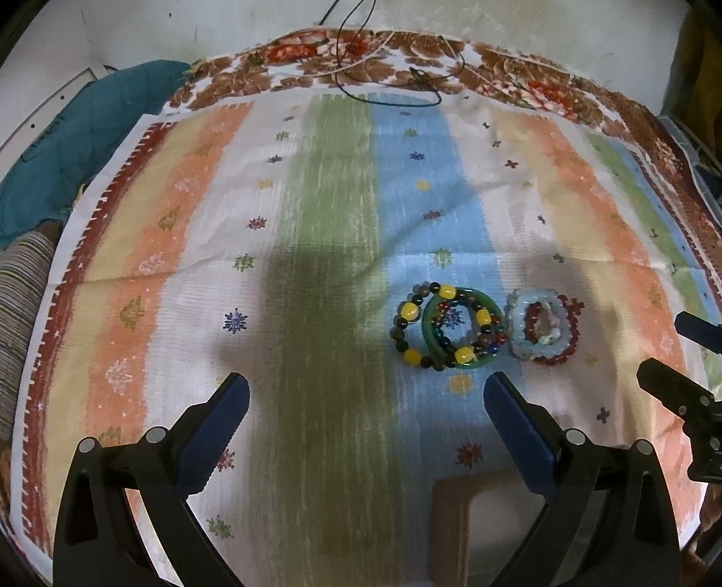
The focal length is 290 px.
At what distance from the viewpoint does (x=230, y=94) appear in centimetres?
47.0

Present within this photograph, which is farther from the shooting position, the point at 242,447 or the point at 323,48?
the point at 323,48

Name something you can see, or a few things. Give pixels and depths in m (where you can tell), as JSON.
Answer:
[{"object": "dark-and-yellow beaded bracelet", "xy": [411, 328]}, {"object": "green glass bangle", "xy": [460, 328]}, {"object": "striped woven cloth", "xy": [324, 268], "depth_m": 0.261}, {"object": "open metal tin", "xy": [455, 517], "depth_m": 0.117}]

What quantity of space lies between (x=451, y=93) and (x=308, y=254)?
48.6 centimetres

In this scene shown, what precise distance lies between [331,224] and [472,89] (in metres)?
0.512

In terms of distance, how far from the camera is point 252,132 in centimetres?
38.2

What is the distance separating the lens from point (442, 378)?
21.3 cm

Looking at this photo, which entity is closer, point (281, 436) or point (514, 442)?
point (514, 442)

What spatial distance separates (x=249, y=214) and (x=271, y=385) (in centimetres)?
18.8

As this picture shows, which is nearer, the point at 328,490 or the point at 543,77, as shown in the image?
the point at 328,490

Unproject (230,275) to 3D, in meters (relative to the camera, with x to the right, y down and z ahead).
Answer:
(-0.123, -0.017, 0.253)

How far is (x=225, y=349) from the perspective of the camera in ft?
0.716

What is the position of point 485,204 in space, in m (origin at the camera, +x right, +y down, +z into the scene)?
(0.142, -0.103, 0.298)

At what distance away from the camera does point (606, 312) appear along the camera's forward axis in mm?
232

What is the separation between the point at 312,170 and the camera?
33.0 cm

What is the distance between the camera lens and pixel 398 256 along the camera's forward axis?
26.7 cm

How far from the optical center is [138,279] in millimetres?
252

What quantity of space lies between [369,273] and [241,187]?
20.2cm
